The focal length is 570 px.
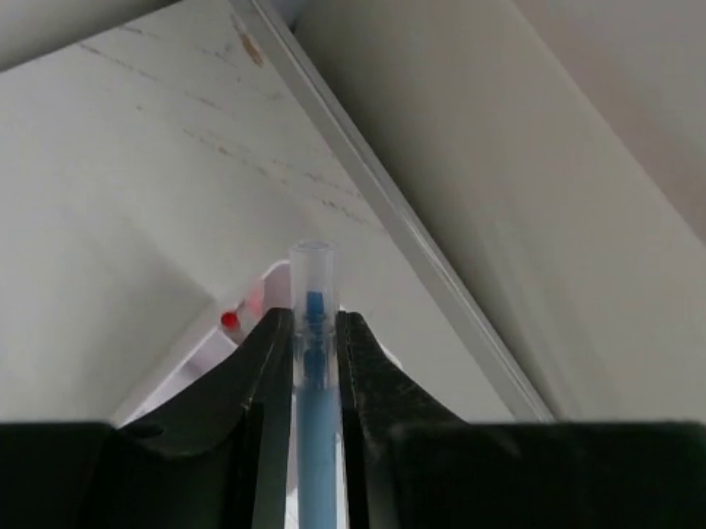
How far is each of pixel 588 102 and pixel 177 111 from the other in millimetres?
292

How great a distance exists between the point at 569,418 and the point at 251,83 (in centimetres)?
42.0

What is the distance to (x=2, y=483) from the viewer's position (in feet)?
0.103

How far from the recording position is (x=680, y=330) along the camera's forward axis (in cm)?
40.1

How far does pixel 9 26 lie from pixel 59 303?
7.32 inches

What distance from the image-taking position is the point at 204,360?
311mm

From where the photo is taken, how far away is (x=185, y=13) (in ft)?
1.461

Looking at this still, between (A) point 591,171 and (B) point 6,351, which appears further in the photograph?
(A) point 591,171

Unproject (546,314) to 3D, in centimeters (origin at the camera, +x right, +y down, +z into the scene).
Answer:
(16.6, 4.3, 49.5)

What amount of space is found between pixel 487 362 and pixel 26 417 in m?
0.374

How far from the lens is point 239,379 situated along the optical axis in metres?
0.095

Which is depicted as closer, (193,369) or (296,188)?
(193,369)

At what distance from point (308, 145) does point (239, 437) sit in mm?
424

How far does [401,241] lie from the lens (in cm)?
51.1

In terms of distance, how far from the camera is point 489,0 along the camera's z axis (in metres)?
0.398

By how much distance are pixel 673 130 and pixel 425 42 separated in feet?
0.662

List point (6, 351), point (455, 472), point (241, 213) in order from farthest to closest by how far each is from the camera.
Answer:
point (241, 213)
point (6, 351)
point (455, 472)

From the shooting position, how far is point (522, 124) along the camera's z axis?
1.380ft

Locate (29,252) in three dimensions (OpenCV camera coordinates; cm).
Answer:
(-20.8, -0.7, 35.9)

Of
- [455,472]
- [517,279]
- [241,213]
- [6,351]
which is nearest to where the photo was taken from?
[455,472]

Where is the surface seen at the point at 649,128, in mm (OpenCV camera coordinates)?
(185, -84, 357)

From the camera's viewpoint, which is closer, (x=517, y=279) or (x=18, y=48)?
(x=18, y=48)

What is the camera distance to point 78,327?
1.195ft
